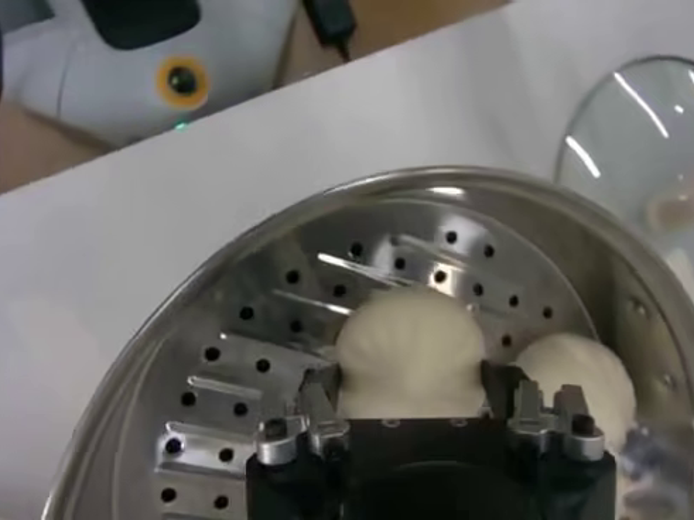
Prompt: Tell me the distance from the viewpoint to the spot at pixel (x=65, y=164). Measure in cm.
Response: 105.1

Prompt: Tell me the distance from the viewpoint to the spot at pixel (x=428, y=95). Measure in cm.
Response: 40.8

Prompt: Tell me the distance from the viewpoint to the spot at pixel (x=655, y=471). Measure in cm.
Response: 24.3

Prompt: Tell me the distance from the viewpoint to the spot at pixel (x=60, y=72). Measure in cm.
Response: 81.1

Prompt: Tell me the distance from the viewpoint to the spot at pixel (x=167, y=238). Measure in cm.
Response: 36.3

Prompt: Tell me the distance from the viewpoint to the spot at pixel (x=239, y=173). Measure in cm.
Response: 37.3

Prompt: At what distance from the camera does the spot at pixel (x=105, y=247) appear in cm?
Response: 35.4

